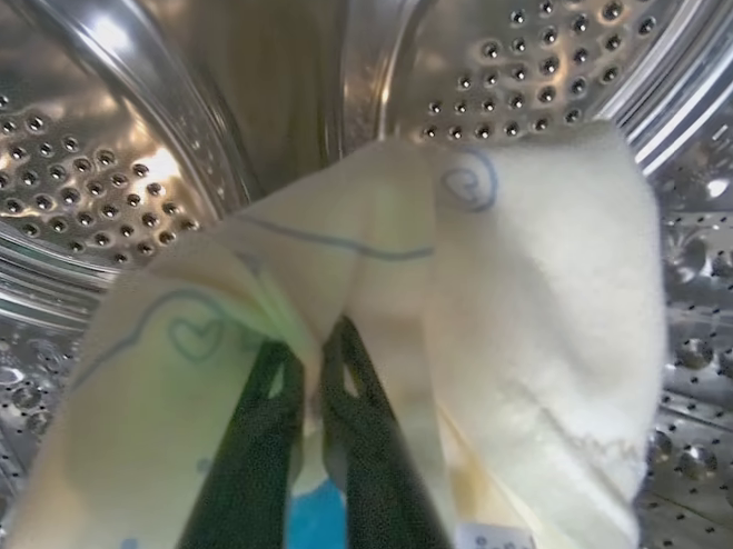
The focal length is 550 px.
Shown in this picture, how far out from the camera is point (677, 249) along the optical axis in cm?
23.5

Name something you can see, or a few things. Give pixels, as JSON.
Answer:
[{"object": "clothes", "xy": [541, 309]}]

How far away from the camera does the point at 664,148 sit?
0.245m

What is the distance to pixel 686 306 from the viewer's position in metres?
0.227

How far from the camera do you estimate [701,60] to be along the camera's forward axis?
0.232 meters

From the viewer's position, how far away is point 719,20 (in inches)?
8.80

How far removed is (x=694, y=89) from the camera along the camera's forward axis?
23.5 cm

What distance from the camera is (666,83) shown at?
0.240 metres
